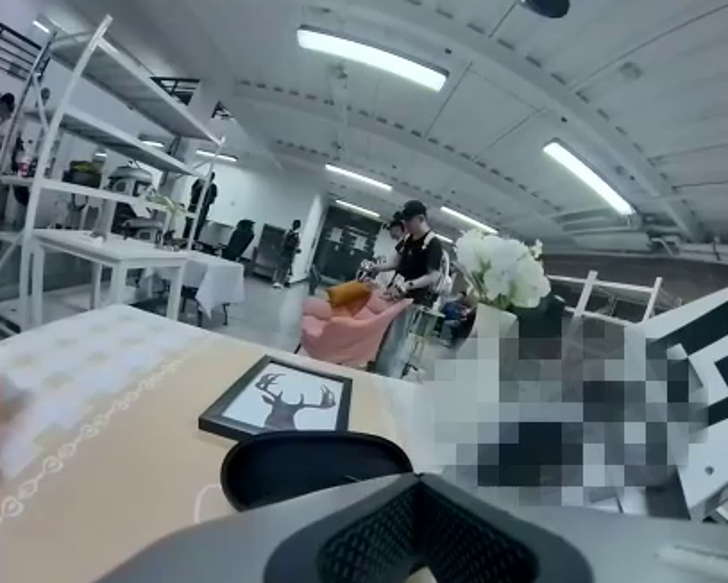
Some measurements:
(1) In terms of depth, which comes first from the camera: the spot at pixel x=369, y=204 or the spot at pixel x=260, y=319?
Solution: spot at pixel x=260, y=319
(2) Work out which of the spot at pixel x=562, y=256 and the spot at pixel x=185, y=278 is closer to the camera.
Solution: spot at pixel x=185, y=278
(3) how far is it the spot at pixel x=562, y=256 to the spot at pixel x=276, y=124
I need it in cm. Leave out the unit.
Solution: 567
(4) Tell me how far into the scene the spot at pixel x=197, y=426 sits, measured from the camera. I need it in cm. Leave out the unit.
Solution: 25
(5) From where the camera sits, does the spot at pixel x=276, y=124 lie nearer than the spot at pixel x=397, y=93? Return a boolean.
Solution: false
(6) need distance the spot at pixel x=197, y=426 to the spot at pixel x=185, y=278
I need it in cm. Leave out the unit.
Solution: 242
